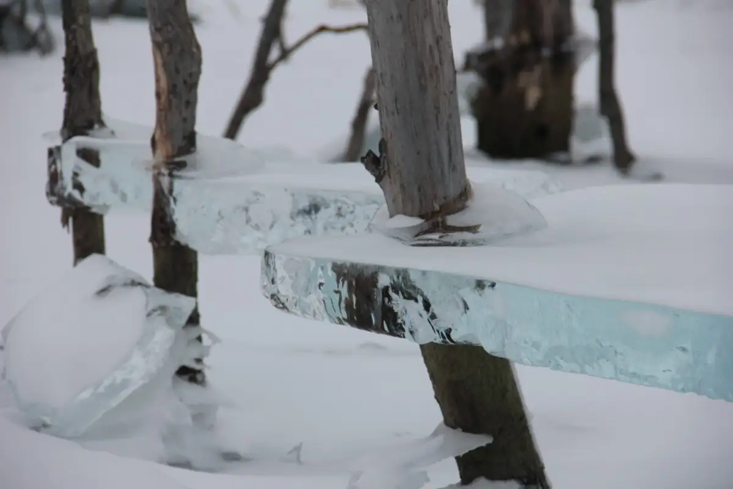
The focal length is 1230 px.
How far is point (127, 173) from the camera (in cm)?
244.7
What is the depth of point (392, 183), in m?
1.902
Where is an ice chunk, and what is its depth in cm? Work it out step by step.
Location: (238, 189)
Endpoints: (51, 178), (557, 189)
Apparent size = sqrt((557 - 51)^2 + (189 - 178)^2) = 506 px
Real size ≈ 95.0 cm
Distance from the camera = focal length * real size / apparent size = 1230 * 95.0 / 506 = 230.9 cm
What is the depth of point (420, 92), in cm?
186.0
